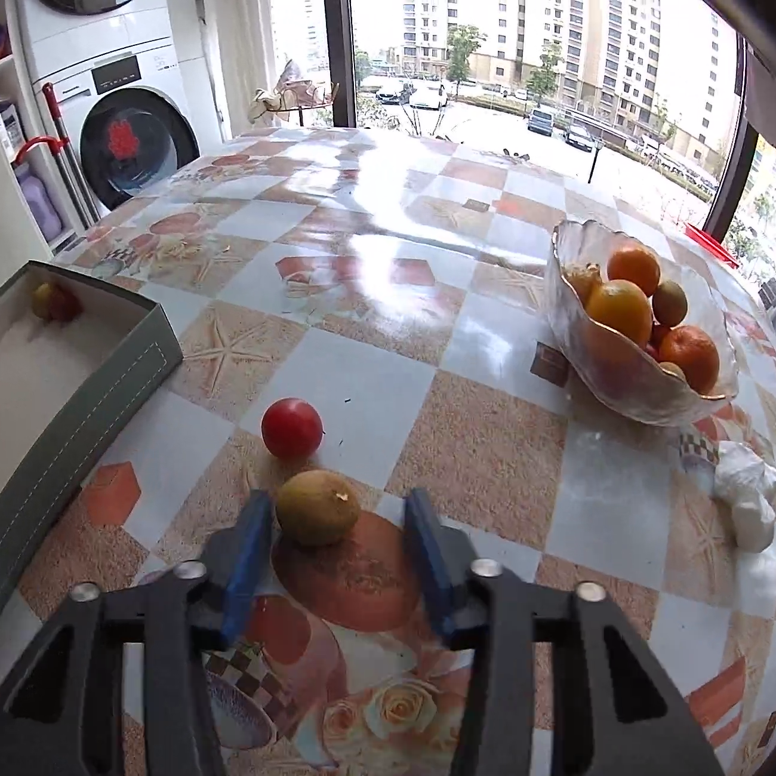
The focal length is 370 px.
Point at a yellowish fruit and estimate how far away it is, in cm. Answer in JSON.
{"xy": [618, 305], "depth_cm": 11.2}
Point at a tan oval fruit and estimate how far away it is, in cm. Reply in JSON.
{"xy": [316, 507], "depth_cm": 10.6}
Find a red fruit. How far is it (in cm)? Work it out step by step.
Pixel: (290, 424)
Endpoints: (261, 428), (322, 428)
Apparent size = 322 - 261 = 61 px
Actual size ~ 2.1 cm
Distance = focal length * actual size / apparent size = 370 * 2.1 / 61 = 12.7 cm
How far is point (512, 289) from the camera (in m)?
0.191
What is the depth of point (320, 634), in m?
0.103
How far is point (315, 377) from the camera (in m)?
0.161
